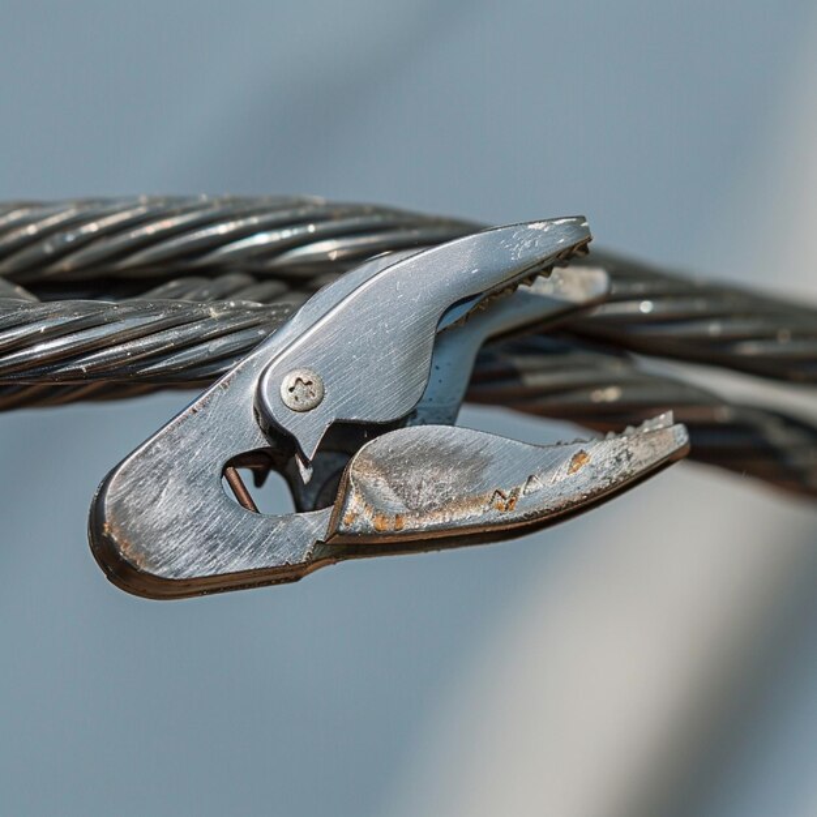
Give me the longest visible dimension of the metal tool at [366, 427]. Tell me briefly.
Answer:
I make the metal tool at [366, 427] about 0.08 meters.
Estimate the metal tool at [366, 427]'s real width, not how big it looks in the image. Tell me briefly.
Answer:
Roughly 0.04 meters.
